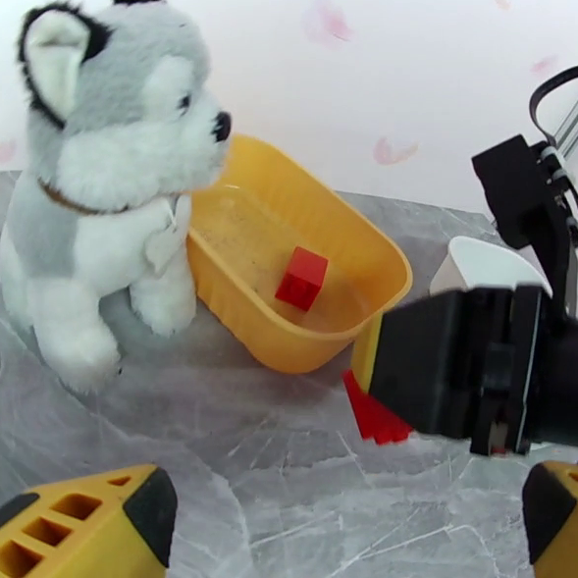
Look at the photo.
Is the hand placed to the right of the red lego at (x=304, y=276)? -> Yes.
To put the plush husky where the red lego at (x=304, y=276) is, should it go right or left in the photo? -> right
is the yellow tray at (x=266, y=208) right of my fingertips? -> No.
